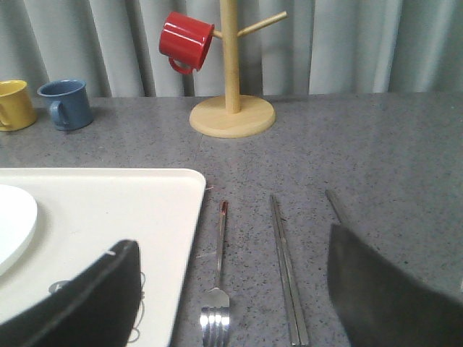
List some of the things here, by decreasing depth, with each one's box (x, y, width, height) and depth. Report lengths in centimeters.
1. yellow mug: [0, 80, 37, 52]; 61.6 cm
2. wooden mug stand: [190, 0, 97, 138]; 60.7 cm
3. blue mug: [37, 80, 56, 51]; 58.7 cm
4. red mug: [158, 12, 56, 62]; 53.5 cm
5. white tray: [0, 168, 205, 179]; 42.1 cm
6. metal chopstick: [325, 189, 27, 39]; 41.0 cm
7. fork: [200, 200, 30, 147]; 30.3 cm
8. metal chopstick: [270, 194, 39, 153]; 28.6 cm

